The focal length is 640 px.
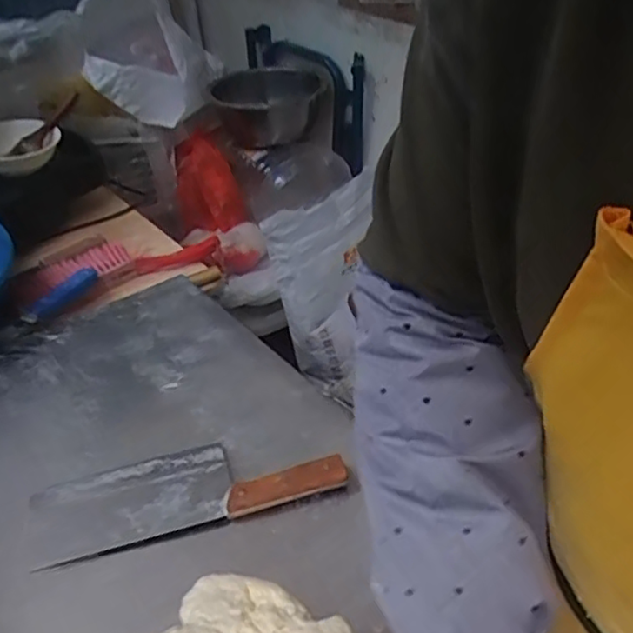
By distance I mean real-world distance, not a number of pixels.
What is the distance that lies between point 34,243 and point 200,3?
1288mm

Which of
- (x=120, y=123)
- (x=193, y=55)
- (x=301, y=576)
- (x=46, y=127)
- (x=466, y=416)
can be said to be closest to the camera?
(x=466, y=416)

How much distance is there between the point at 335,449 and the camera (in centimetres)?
68.1

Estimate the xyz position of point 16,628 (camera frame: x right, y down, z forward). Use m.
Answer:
(-0.248, 0.258, 0.532)

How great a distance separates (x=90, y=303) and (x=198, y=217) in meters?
0.659

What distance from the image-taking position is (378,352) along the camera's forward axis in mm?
390

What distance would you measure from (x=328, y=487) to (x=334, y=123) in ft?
3.637

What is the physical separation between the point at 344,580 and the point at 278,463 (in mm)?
149

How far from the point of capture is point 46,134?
1.059m

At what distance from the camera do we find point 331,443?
2.247 feet

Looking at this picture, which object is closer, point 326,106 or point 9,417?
point 9,417

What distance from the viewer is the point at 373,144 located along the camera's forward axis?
5.012 feet

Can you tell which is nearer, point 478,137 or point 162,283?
point 478,137

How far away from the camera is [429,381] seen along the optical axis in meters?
0.378

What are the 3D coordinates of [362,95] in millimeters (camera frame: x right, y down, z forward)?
(107, -519, 1508)

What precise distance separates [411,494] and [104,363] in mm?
503

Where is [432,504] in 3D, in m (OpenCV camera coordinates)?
(0.067, 0.108, 0.369)

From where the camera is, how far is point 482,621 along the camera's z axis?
1.132 ft

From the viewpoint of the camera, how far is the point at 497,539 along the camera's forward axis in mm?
357

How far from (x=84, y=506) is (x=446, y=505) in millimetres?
401

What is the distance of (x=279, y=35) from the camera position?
165.8 cm

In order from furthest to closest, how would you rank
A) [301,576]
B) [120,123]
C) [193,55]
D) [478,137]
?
[193,55], [120,123], [301,576], [478,137]

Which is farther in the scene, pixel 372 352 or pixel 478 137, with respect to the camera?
pixel 372 352
